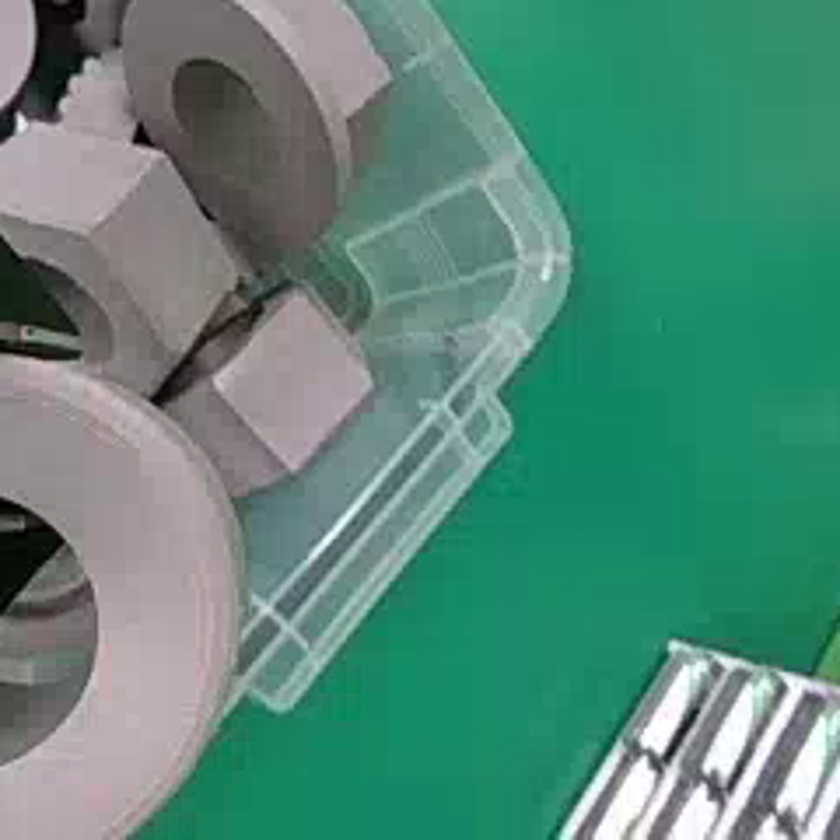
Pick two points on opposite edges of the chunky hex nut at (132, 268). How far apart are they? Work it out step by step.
True size: about 8.9 cm
Opposite edges: (25, 135), (194, 344)
Size in the image = sqrt((194 - 25)^2 + (344 - 135)^2) = 269 px
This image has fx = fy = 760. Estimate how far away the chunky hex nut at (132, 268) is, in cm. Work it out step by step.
Distance = focal length * true size / size in the image = 760 * 8.9 / 269 = 25.1 cm
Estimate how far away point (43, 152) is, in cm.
24.7
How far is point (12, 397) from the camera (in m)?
0.131
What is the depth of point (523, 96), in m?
0.469
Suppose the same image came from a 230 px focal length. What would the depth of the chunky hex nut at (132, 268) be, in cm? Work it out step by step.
Distance = focal length * true size / size in the image = 230 * 8.9 / 269 = 7.6 cm
